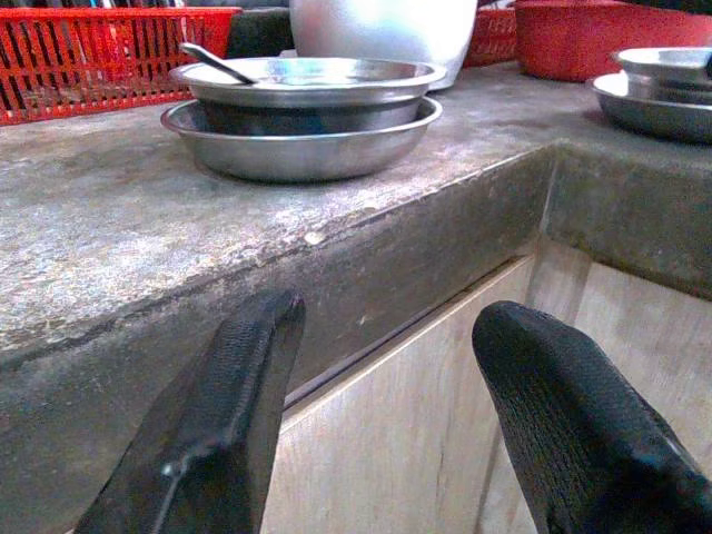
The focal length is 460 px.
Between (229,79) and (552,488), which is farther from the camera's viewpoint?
(229,79)

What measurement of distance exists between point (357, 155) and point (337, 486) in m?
0.211

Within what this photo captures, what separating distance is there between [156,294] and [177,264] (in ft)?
0.065

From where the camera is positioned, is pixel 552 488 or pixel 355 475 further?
pixel 355 475

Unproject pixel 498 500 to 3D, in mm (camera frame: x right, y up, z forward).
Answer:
(176, -292, 571)

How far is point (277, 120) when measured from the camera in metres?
0.225

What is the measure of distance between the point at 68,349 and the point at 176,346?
0.034m

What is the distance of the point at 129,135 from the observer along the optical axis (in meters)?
0.353

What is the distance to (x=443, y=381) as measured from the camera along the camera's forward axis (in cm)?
34.5

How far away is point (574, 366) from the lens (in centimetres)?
7.0

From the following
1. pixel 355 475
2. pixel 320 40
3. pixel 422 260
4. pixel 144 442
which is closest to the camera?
pixel 144 442

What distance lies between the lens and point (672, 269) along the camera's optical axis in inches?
11.99

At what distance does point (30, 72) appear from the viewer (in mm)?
380

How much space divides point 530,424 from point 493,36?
0.797 meters

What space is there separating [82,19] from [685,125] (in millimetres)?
473

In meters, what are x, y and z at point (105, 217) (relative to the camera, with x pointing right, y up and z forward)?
(-0.119, 0.024, 0.211)

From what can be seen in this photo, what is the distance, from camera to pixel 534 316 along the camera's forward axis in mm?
89

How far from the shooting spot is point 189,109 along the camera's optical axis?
0.919ft

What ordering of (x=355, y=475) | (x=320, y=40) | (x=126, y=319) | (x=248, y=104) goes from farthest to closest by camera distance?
(x=320, y=40), (x=355, y=475), (x=248, y=104), (x=126, y=319)

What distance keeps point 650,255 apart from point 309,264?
250 millimetres

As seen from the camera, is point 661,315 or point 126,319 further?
point 661,315

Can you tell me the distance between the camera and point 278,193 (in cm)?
23.9

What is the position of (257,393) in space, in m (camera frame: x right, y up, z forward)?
(-0.015, -0.018, 0.067)
